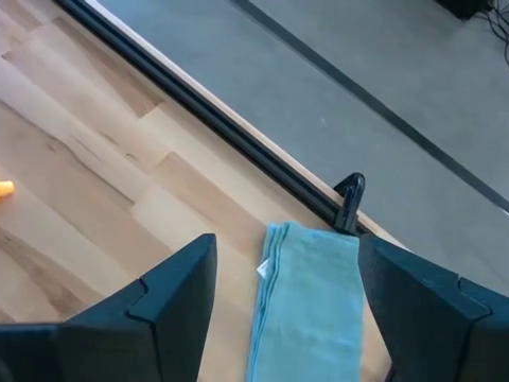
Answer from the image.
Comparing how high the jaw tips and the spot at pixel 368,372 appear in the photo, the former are higher.
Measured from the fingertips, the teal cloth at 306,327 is 11in away.
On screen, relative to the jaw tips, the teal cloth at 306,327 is lower.
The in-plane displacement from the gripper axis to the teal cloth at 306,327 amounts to 1in right and 8in down.
